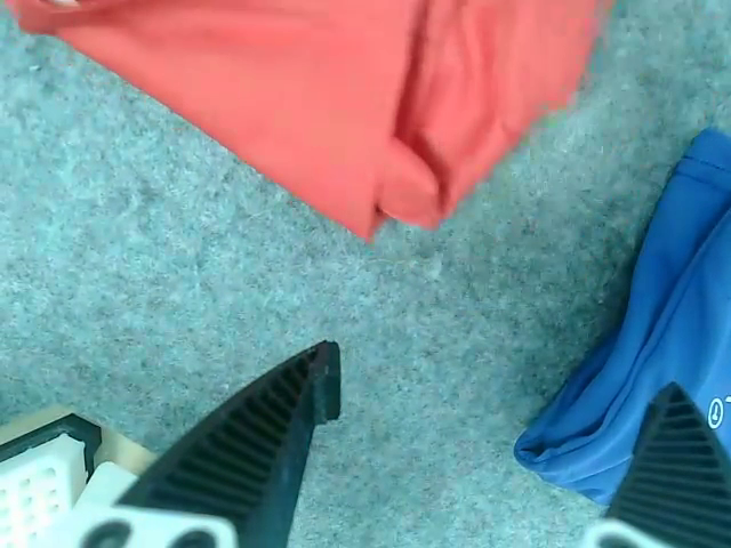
Prompt: Ranking the spot at pixel (106, 93) and the spot at pixel (457, 475) by distance from the camera, which comes out farther?
Response: The spot at pixel (457, 475) lies farther out.

Prompt: What is the true 3D distance from the spot at pixel (548, 405) to the spot at pixel (248, 32), in centimetres? Round it.
Response: Best guess: 19 centimeters.

Prompt: Let me know the depth of the spot at pixel (503, 428). I need it in centimetres. Round it.
Response: It's about 24 centimeters away.

Prompt: I want to know how far the spot at pixel (106, 93) is from the spot at pixel (205, 381). I need it in centimetres. Round it.
Response: About 11 centimeters.

Prompt: Which is the closer of the two, the spot at pixel (248, 32) or the spot at pixel (548, 405)?
Response: the spot at pixel (248, 32)

Prompt: Please tell me the depth of the spot at pixel (205, 381) as seen from the camera. I need it in centimetres. Round it.
Response: About 21 centimeters from the camera.

Prompt: How far off is the spot at pixel (19, 150) from whoever took this picture, in centimetres? Round it.
Response: 18 centimeters.

Prompt: How far are the spot at pixel (503, 428) and the spot at pixel (457, 475) from each other, in centimetres? Round it.
Response: roughly 3 centimeters

